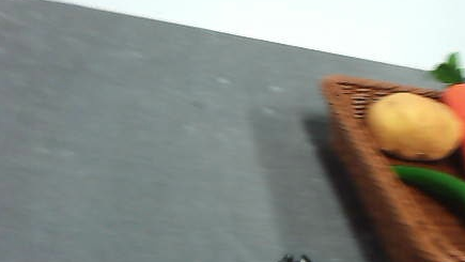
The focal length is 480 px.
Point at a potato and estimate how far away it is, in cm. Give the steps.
Position in the image: (414, 127)
Edge pixels: (368, 112), (460, 143)
Size in pixels = sqrt((460 - 368)^2 + (143 - 112)^2) = 97 px
Actual size: about 9.3 cm
Distance from the camera = focal length * actual size / size in pixels = 480 * 9.3 / 97 = 46.0 cm
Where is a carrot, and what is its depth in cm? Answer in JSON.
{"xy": [464, 97], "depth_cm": 48.8}
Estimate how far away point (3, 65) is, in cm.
46.5
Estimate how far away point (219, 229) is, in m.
0.34
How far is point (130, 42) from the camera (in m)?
0.60
